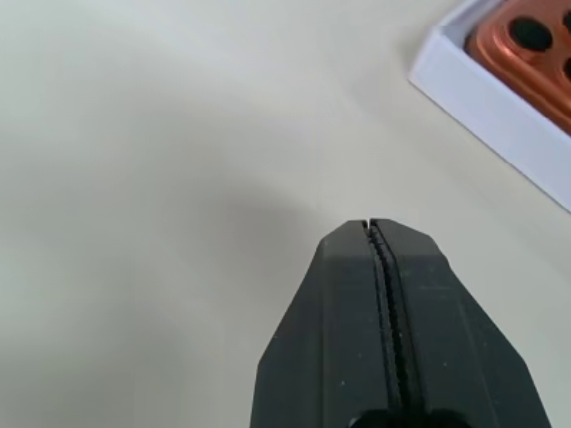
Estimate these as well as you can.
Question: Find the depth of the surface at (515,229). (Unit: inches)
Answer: 6.0

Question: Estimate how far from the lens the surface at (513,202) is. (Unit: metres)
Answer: 0.158

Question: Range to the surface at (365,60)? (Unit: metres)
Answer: 0.171

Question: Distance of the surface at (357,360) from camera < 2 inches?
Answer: no

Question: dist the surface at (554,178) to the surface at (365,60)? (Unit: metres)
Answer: 0.065

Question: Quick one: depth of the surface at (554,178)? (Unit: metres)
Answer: 0.157

